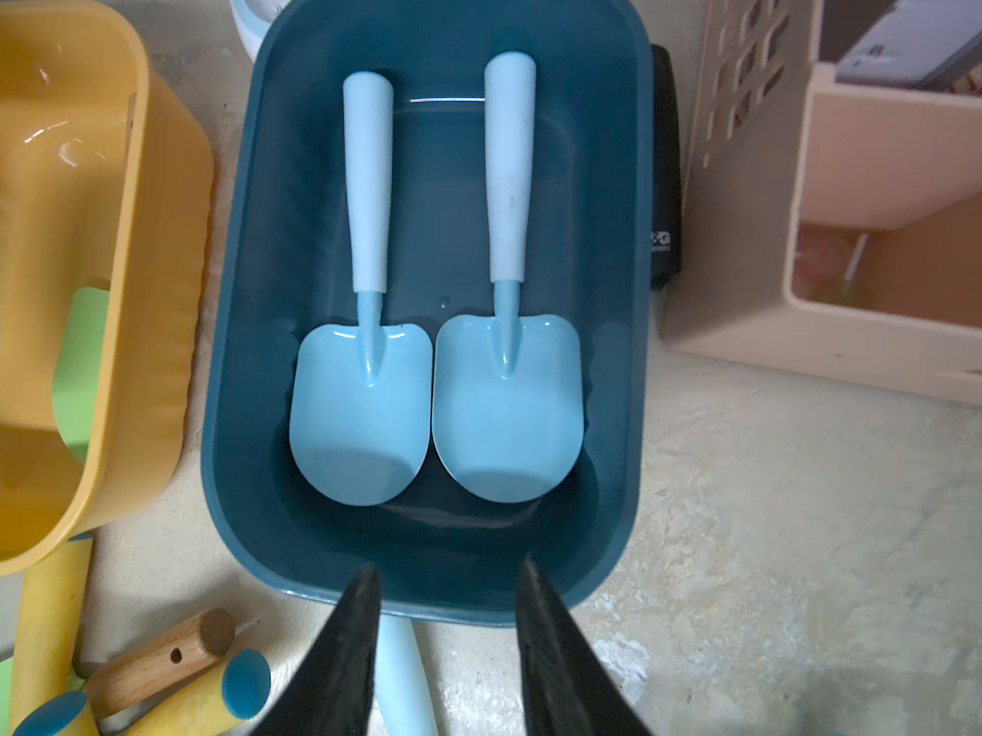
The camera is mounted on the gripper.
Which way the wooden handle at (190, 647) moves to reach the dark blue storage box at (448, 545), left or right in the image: right.
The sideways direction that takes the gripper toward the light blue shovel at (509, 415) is right.
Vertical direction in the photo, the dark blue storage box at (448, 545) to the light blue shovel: up.
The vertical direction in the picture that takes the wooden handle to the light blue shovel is up.
